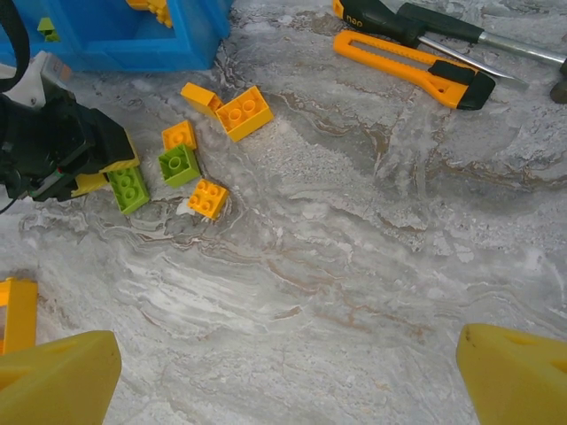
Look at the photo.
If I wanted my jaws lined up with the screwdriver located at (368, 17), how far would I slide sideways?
Right: 8.0 cm
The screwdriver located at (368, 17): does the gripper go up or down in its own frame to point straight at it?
Up
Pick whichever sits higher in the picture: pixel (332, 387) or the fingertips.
The fingertips
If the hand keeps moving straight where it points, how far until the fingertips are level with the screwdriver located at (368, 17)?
30.3 cm
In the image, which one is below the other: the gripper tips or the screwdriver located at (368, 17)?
The gripper tips
